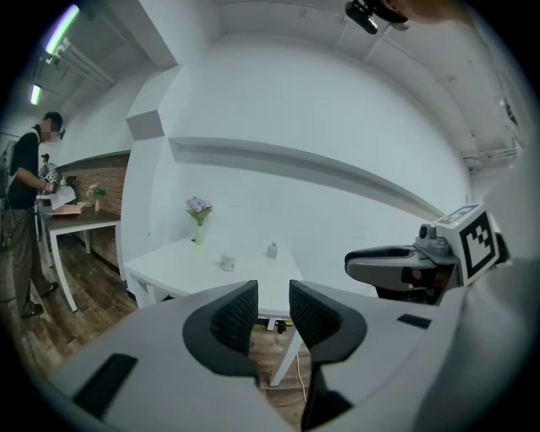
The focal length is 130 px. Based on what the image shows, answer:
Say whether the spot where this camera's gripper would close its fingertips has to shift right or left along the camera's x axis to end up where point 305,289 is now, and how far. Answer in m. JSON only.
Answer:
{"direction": "right", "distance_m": 0.018}

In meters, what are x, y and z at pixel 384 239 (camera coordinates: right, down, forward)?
(1.095, 0.220, 1.002)

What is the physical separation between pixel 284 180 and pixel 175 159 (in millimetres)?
932

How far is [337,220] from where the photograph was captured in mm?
970

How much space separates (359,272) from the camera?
120mm

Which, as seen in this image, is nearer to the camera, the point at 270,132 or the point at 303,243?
the point at 270,132

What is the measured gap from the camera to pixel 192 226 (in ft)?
3.020

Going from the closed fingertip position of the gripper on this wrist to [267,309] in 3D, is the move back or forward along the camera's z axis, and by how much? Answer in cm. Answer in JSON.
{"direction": "forward", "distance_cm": 25.0}

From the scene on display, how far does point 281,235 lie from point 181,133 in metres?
1.075

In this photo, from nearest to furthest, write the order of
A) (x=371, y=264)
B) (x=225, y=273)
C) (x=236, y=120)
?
(x=371, y=264)
(x=225, y=273)
(x=236, y=120)

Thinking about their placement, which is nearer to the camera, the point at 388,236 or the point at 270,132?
the point at 270,132

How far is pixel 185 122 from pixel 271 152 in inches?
27.69

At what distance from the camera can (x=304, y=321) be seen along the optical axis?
0.262 feet

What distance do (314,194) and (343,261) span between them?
640 mm

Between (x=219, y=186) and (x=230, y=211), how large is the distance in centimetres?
21.3

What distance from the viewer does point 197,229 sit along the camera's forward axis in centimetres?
76.8

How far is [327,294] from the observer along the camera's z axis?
0.251 ft

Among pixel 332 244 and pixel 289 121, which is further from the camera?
pixel 332 244

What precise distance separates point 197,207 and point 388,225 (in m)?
1.607

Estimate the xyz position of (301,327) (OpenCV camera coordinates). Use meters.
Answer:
(0.023, 0.088, 0.081)

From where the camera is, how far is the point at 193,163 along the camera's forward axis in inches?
35.26

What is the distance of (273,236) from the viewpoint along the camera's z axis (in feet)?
3.118

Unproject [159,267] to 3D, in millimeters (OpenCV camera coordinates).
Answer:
(-480, 216, 422)

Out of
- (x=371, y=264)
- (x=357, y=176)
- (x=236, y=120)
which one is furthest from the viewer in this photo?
(x=357, y=176)

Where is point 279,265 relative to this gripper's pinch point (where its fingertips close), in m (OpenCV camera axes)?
(0.037, 0.234, 0.615)

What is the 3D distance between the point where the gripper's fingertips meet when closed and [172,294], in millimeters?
464

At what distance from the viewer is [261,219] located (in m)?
0.941
